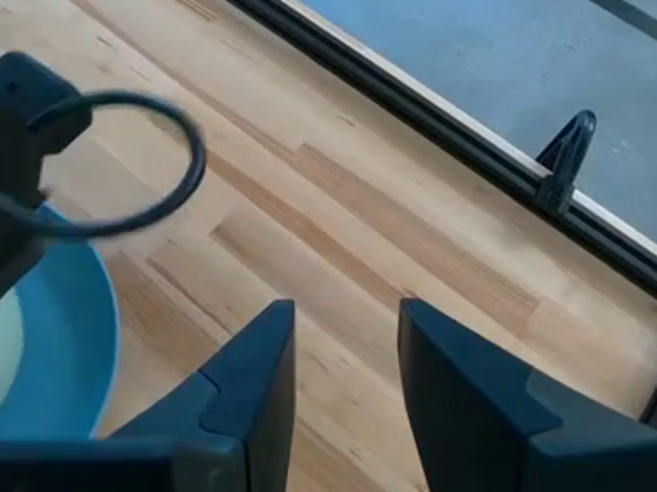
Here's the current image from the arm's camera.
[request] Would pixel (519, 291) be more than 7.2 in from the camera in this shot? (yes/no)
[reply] yes
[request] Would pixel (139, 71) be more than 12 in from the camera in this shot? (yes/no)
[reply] yes
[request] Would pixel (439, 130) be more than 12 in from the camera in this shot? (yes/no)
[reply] yes
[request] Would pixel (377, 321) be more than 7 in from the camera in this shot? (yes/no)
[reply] yes
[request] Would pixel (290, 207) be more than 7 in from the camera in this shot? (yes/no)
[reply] yes
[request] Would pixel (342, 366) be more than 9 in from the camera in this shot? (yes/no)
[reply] yes
